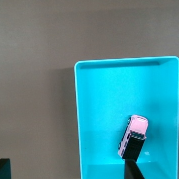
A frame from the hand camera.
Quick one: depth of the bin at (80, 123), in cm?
~48.6cm
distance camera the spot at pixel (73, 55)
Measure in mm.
~540mm
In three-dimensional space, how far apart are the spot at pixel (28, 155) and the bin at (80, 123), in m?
~0.214m
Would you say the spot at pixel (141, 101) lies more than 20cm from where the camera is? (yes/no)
yes
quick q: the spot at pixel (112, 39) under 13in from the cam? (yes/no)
no
